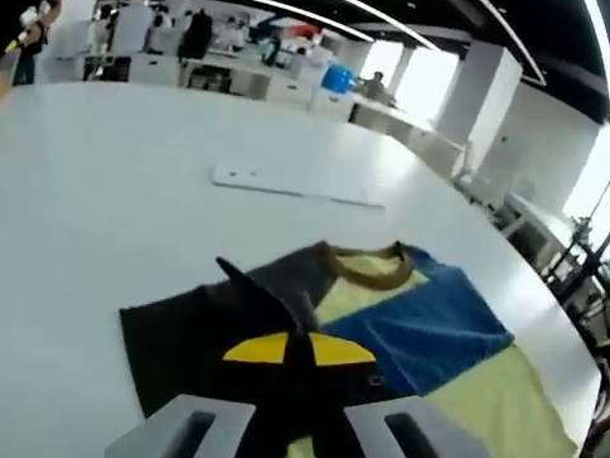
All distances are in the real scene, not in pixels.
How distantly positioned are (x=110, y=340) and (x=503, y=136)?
18.179 ft

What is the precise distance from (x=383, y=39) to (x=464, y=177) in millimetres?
4620

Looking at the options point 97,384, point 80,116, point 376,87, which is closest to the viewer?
point 97,384

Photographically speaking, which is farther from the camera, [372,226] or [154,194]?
[372,226]

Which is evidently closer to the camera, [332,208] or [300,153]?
[332,208]

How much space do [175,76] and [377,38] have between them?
600.7 centimetres

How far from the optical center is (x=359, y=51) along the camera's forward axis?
5596 mm

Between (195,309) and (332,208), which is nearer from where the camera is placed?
(195,309)

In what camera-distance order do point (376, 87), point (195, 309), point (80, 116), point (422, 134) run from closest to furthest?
point (195, 309) < point (80, 116) < point (422, 134) < point (376, 87)

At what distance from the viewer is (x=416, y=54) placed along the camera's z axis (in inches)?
185.08

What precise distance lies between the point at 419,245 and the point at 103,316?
1.311ft

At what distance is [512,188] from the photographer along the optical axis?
1.957 metres

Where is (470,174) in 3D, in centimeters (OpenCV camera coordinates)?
(222.7, -70.7, 303.8)

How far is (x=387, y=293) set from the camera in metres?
0.267

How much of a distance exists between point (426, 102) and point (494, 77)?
1.734 m

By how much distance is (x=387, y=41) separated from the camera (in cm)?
517.7

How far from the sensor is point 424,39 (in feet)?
13.809

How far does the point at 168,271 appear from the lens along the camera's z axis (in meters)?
0.202

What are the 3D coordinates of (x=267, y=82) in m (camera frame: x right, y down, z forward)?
(-0.302, -1.212, 1.972)

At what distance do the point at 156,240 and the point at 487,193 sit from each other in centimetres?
350.3

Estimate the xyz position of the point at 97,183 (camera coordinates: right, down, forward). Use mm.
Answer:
(-250, -53, 249)

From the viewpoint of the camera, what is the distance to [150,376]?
0.129 m

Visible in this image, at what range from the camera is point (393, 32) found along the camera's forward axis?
4.886 m
